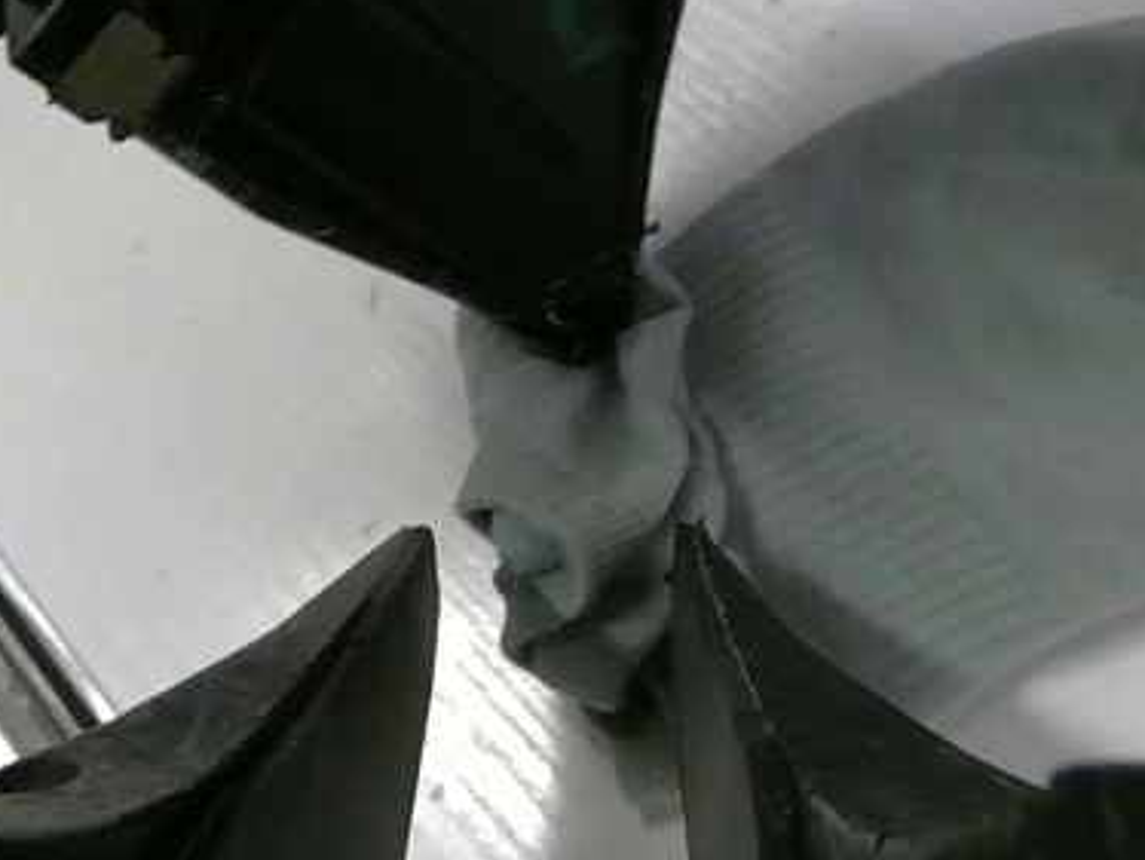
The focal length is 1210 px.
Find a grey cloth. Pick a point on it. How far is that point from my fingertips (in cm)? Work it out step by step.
Where the fingertips would meet: pixel (548, 565), depth ≈ 14.9 cm
Grey cloth: pixel (1066, 316), depth ≈ 16.2 cm
Forward = object depth - fingertip depth = 16.2 - 14.9 = 1.3 cm
Right of the fingertips ≈ 7.0 cm
Down from the fingertips ≈ -3.2 cm
Distance = sqrt(forward^2 + right^2 + down^2) = sqrt(1.3^2 + 7.0^2 + (-3.2)^2) = 7.8 cm
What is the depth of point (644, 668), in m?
0.16
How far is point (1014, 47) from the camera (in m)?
0.17
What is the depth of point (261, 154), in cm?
11.8
